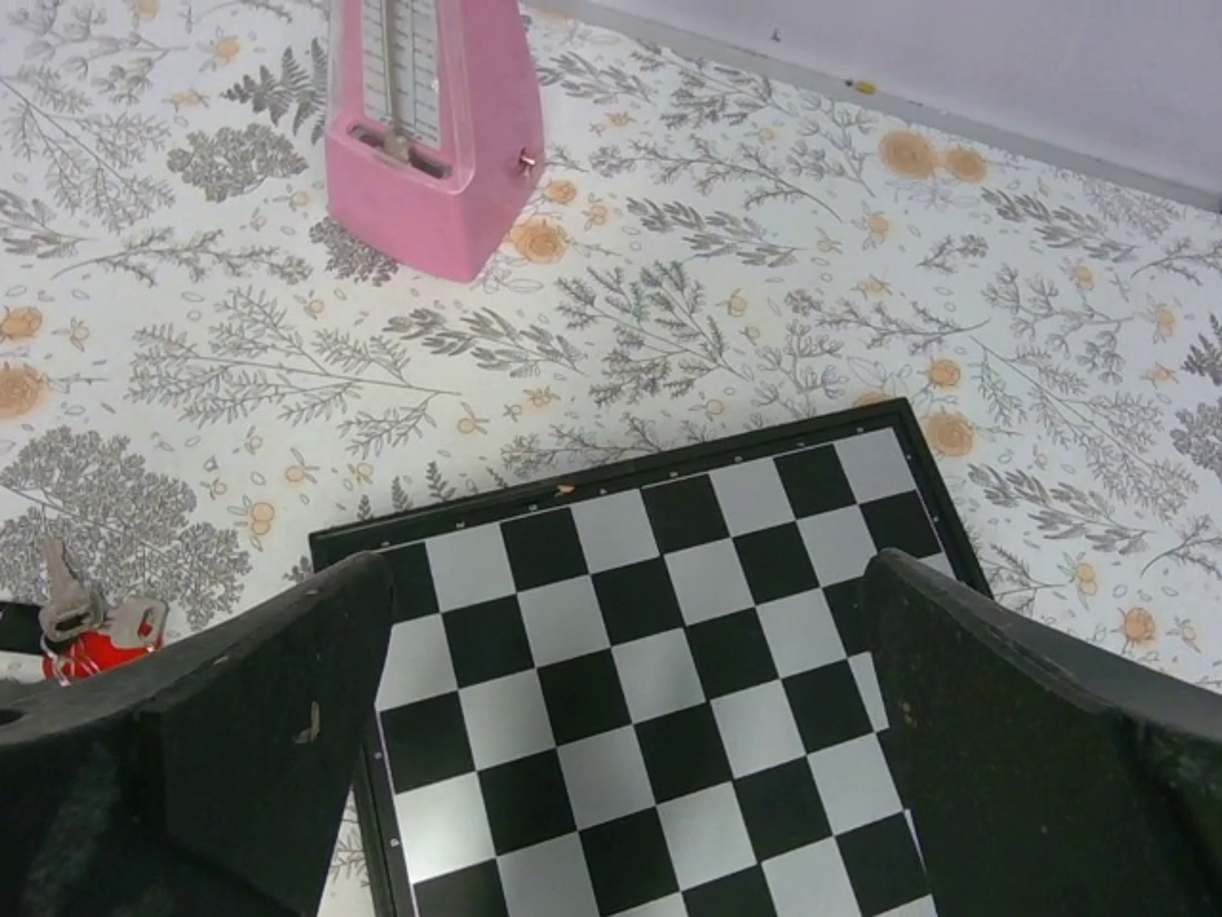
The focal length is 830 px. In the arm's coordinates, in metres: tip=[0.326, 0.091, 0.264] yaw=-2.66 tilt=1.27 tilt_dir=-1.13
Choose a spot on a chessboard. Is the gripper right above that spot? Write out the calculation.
Chessboard: pixel (625, 763)
Going straight down, the gripper lands at: (565, 712)
Error right in the picture ≈ 0.027 m
Error up in the picture ≈ -0.022 m
Picture right, in the arm's axes = (cos(yaw), sin(yaw)) = (cos(-2.66), sin(-2.66)) = (-0.886, -0.463)
Picture up, in the arm's axes = (-sin(yaw), cos(yaw)) = (0.463, -0.886)
Move = error right × picture right + error up × picture up = 0.027 × (-0.886, -0.463) + (-0.022) × (0.463, -0.886) = (-0.034, 0.007) m
Target = tip + move = (0.326, 0.091) + (-0.034, 0.007) = (0.292, 0.098) m
Length of the move = √((-0.034)² + 0.007²) = 0.035 m
Lined up (within 0.02 m)? 0.035 ≥ 0.02, so no
